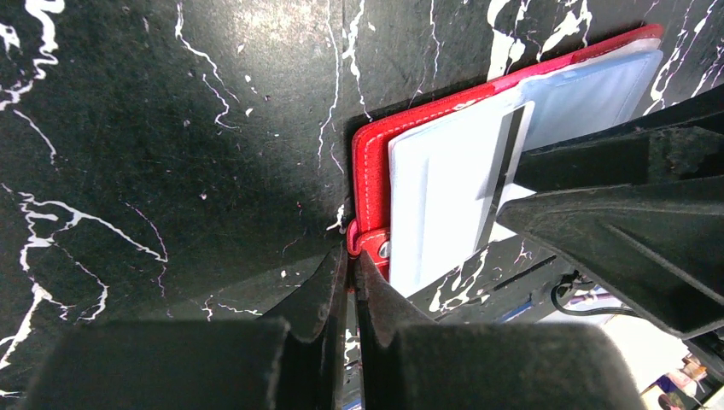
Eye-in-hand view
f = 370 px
**Question:** Along the viewing direction, how far away is point x=481, y=130? Give it in mm. No need to be exact.
**Answer:** 136

**Question:** farther from camera: point x=485, y=84 or point x=168, y=81?
**Answer:** point x=485, y=84

**Question:** Find the depth of point x=108, y=312. Give it in mm. No need to be exact.
**Answer:** 119

